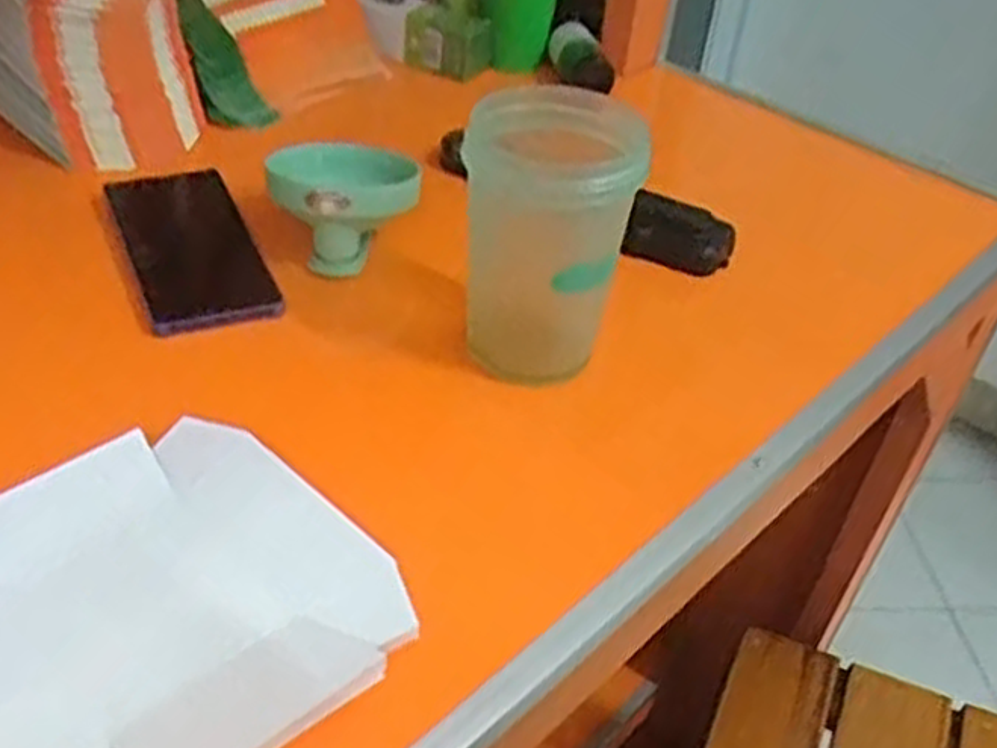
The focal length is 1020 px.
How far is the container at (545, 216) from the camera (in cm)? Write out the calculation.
Opposite edges: (549, 84), (549, 383)
Actual size ≈ 15.7 cm
Size in pixels = 383 - 84 = 299 px
Depth = focal length · actual size / size in pixels = 1020 · 15.7 / 299 = 53.6 cm
